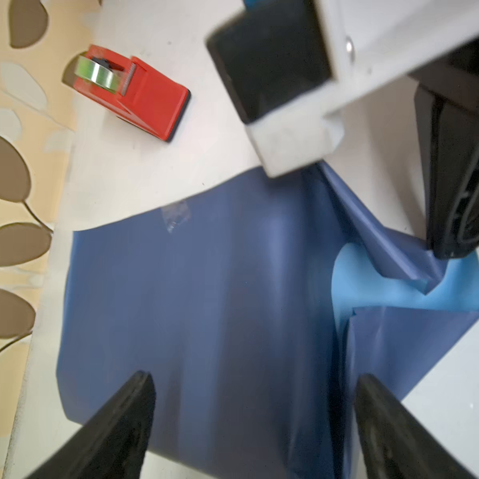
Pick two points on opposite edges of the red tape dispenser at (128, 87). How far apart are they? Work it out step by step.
Real size ≈ 12.9 cm
Opposite edges: (79, 57), (180, 119)
Apparent size = sqrt((180 - 79)^2 + (119 - 57)^2) = 119 px
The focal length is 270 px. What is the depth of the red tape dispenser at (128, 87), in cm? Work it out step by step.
Depth = focal length * real size / apparent size = 270 * 12.9 / 119 = 29.3 cm
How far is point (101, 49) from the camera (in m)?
0.313
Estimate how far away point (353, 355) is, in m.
0.143
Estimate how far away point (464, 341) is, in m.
0.138
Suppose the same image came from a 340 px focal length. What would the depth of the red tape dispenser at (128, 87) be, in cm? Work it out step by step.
Depth = focal length * real size / apparent size = 340 * 12.9 / 119 = 36.9 cm
